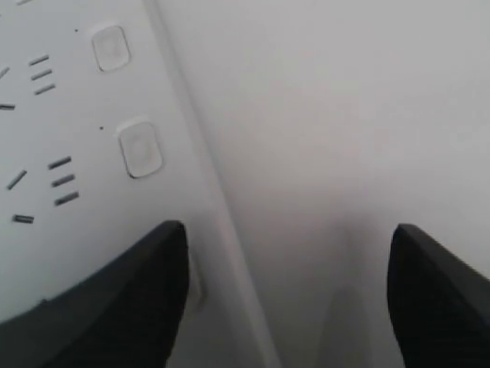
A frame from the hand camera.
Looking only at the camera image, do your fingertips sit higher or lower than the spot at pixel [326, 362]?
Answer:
higher
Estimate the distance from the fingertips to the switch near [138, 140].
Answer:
6.3 centimeters
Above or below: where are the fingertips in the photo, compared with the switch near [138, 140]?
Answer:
below
